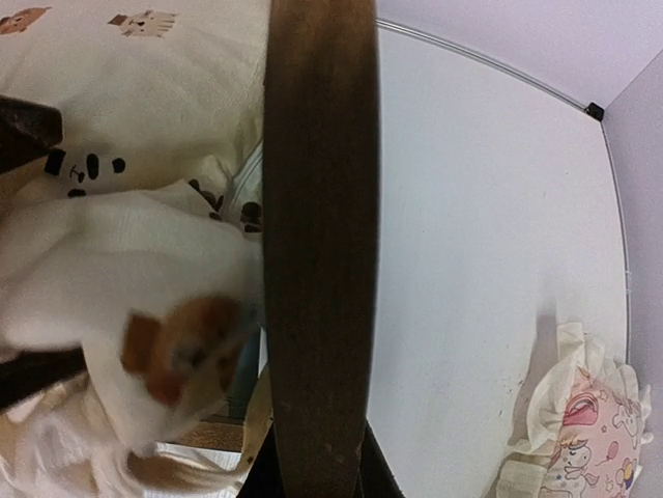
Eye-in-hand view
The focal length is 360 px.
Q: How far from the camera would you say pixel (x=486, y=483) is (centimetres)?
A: 23.6 cm
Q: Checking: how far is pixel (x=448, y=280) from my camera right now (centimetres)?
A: 29.8 cm
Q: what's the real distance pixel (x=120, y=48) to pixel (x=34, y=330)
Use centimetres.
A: 11.9 cm
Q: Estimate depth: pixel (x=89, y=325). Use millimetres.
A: 89 mm
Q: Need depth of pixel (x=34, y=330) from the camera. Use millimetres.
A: 84 mm
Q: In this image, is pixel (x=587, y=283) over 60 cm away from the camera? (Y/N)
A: N
